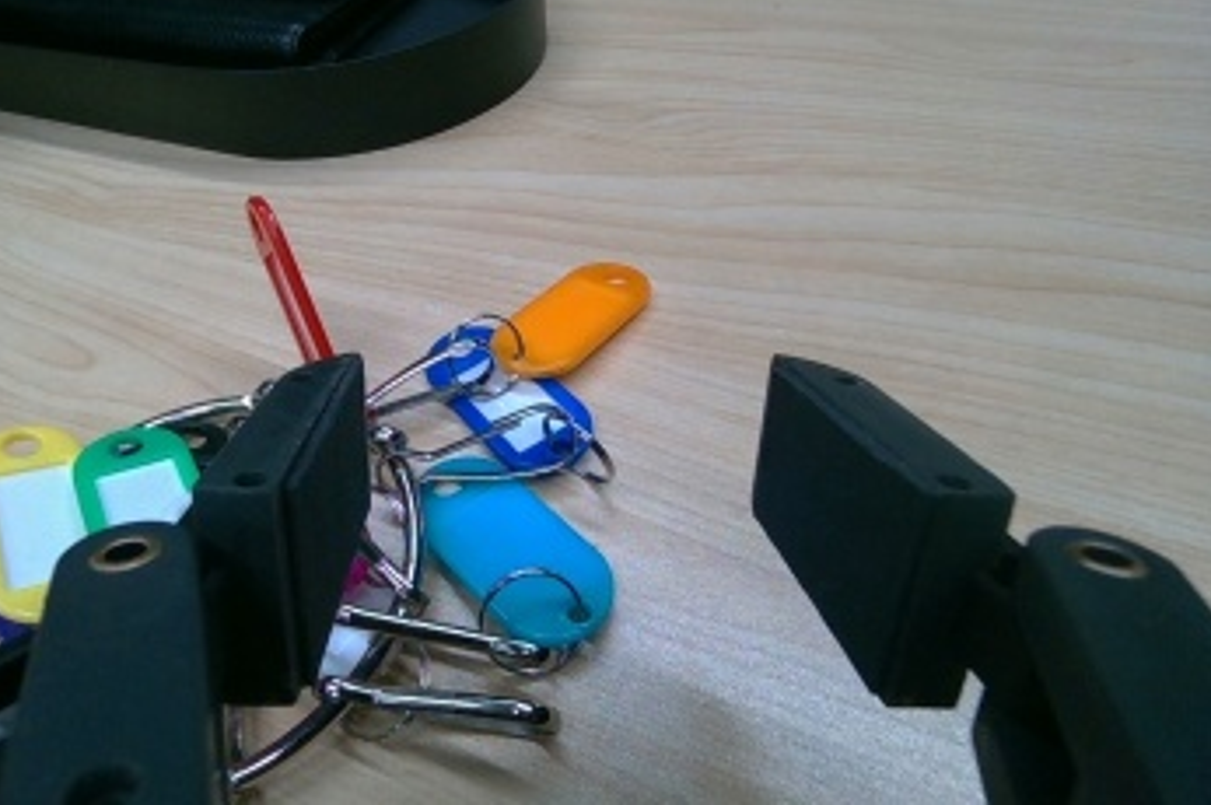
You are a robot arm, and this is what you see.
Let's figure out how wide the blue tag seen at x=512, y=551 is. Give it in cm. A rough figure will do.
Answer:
2 cm
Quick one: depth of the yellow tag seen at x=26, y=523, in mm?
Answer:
141 mm
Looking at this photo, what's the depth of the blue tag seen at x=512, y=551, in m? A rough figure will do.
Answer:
0.13 m
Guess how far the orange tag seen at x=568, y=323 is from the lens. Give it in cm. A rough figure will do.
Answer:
18 cm
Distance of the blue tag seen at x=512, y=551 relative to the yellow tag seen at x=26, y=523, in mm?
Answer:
91 mm
